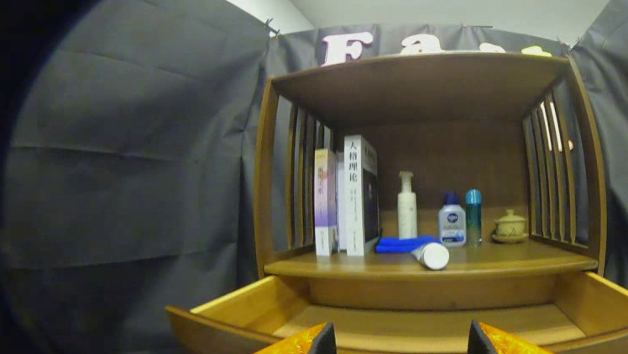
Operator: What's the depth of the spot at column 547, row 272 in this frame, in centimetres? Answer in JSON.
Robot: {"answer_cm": 25.3}
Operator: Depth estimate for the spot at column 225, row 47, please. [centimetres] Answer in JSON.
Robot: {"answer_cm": 120.8}
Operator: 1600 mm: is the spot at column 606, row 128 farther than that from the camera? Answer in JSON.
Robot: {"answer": false}
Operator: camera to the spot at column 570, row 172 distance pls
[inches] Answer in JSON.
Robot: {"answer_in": 12.9}
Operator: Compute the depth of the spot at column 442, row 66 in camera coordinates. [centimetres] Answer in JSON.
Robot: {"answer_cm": 42.4}
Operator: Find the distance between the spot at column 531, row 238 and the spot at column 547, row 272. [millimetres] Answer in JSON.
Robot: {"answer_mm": 332}
